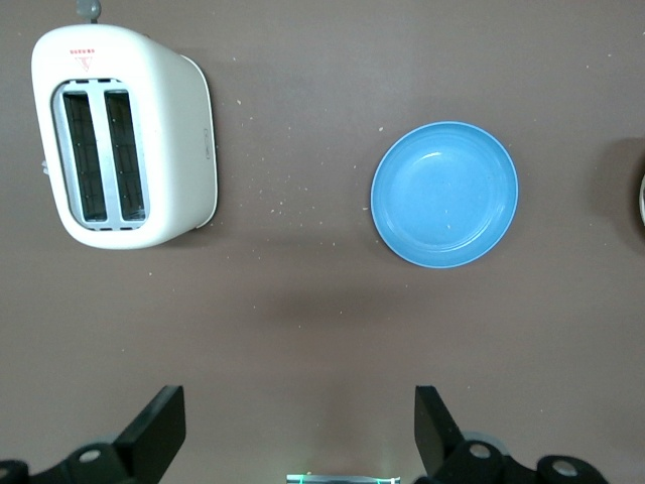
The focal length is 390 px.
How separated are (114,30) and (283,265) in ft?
1.140

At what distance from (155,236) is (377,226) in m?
0.281

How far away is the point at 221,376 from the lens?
2.084 ft

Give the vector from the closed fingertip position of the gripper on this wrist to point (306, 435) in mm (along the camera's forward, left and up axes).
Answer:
(493, 22, -257)

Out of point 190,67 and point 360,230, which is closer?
point 190,67

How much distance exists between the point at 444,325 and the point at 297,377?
9.76 inches

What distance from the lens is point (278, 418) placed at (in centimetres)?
65.1

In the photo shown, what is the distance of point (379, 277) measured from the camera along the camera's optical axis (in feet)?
1.918

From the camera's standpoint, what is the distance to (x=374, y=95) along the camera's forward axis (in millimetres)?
523

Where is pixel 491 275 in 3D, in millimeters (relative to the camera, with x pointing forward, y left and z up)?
(578, -245, -44)

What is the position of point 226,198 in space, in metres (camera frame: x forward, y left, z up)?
(0.563, 0.144, 0.069)

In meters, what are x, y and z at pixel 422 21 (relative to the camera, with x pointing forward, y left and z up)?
(0.499, -0.125, 0.289)

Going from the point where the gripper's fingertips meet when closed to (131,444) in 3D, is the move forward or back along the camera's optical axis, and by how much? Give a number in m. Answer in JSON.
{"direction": "back", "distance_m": 0.051}

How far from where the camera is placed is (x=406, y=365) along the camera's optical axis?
0.618m

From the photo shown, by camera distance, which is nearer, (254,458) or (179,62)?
(179,62)

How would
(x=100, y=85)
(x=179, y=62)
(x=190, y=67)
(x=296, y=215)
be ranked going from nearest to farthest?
(x=100, y=85) → (x=179, y=62) → (x=190, y=67) → (x=296, y=215)

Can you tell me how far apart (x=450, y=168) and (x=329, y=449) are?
499 millimetres

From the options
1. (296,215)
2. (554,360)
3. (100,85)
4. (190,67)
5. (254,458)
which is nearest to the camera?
(100,85)

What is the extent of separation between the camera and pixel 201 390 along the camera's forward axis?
0.643 m

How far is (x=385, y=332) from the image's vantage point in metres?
0.606

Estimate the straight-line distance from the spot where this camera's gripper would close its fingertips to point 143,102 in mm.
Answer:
341

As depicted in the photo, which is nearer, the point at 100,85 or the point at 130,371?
the point at 100,85

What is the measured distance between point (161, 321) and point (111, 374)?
137 mm

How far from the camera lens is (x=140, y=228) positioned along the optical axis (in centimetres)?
40.7

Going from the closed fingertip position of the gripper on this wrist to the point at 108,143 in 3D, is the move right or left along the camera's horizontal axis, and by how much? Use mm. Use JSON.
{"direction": "left", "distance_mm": 210}

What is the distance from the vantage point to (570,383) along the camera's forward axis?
0.616 metres
